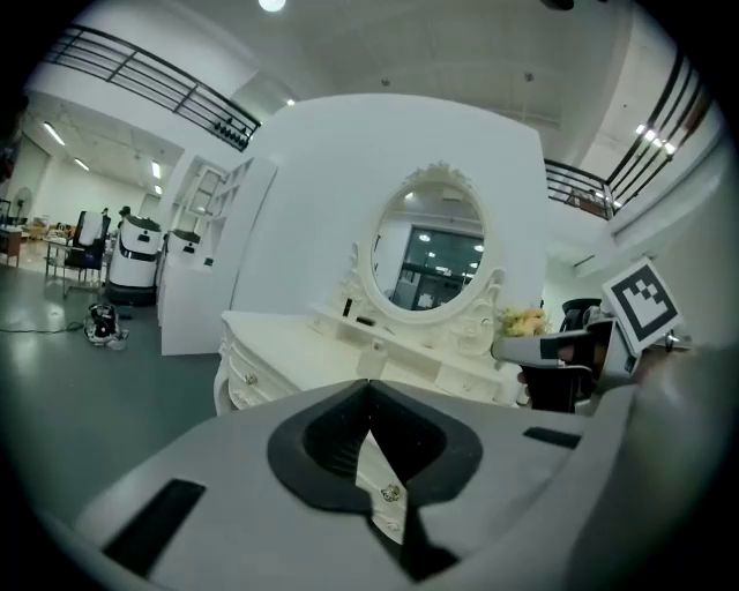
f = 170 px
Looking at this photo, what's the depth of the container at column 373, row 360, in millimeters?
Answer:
407 mm
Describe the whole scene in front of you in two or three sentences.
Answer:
A cream-white dressing table with an ornate oval mirror stands against a white partition in a large indoor space with a dark floor. Black and white machines, a chair and cluttered tables are visible to the left, and dark railings run along an upper level. Grey and black gripper parts fill the bottom of the view, and a black and white square marker is on the right.
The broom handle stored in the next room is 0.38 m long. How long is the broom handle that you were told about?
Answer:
0.38 m
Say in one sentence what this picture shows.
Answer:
It is a wide-angle view over a grey and black gripper towards an ornate white dressing table with a mirror in a large indoor space.
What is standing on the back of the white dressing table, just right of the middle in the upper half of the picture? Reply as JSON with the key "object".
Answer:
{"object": "oval mirror"}
